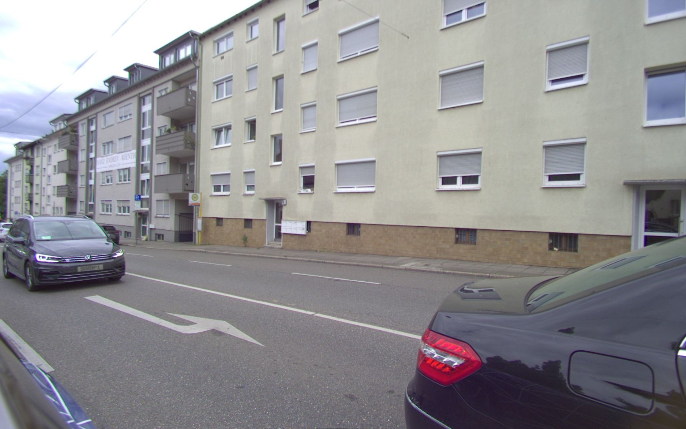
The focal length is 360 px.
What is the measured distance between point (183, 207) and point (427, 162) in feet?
64.5

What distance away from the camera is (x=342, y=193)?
1589cm

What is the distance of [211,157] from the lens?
22.7 m

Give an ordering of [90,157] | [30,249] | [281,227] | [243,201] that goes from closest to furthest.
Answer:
[30,249]
[281,227]
[243,201]
[90,157]

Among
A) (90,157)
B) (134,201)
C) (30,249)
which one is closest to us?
(30,249)

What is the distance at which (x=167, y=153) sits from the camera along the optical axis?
80.8 feet

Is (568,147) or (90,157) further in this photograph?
(90,157)

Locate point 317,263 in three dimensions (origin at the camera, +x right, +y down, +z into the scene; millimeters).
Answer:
(-799, 1878, 13742)

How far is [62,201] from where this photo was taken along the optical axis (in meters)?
43.3

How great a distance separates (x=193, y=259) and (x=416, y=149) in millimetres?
10292

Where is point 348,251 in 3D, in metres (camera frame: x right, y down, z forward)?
(0.50, 1.63, 15.68)

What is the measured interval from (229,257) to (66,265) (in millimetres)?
9111

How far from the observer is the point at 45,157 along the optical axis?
48473 mm

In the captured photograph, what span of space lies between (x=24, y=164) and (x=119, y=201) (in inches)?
1571

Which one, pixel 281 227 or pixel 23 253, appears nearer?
pixel 23 253

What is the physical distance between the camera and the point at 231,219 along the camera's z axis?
837 inches

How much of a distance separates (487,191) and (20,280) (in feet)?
42.4

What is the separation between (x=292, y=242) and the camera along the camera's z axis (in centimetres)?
1793

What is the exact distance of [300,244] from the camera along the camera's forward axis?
17523 mm

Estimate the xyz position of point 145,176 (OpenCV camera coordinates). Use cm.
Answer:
(-1581, -292, 2927)

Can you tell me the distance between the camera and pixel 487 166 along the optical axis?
12012 millimetres

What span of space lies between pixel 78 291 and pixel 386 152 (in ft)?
36.0

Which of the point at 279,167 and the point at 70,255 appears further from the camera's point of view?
the point at 279,167
